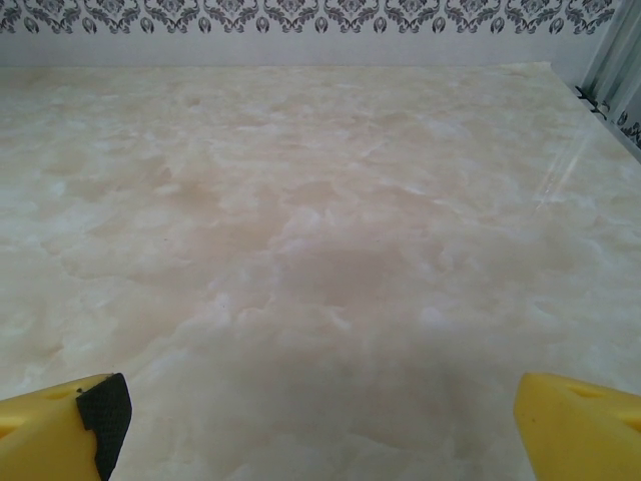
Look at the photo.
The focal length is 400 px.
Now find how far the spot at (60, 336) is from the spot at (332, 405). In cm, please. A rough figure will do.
14
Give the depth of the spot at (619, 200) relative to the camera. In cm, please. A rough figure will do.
27
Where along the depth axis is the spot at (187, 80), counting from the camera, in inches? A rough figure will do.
16
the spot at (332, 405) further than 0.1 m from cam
Yes.
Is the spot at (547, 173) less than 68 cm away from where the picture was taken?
Yes.
